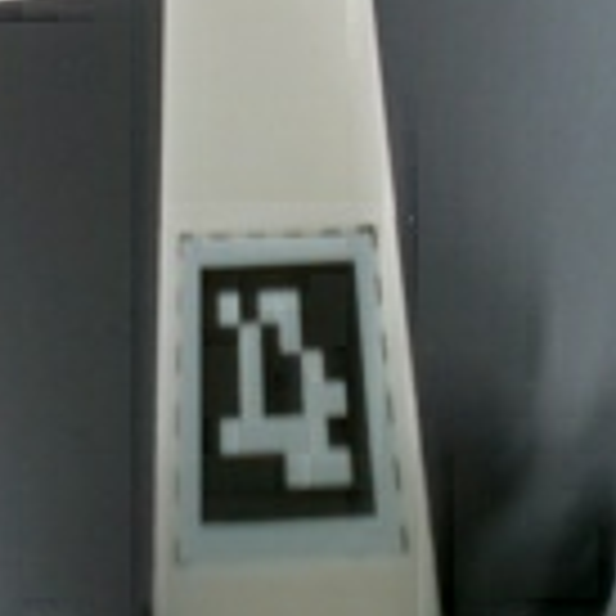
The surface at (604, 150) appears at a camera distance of 30.2 cm.
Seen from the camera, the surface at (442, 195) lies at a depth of 30.2 cm.
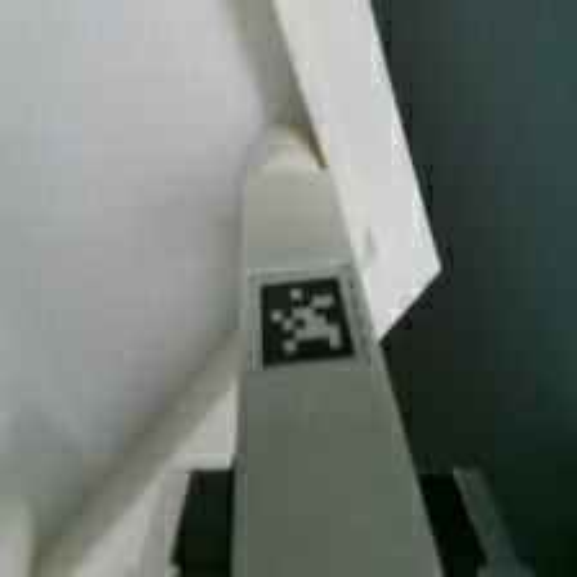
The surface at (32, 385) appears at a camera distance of 18.0 cm.
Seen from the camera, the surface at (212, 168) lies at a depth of 16.8 cm.
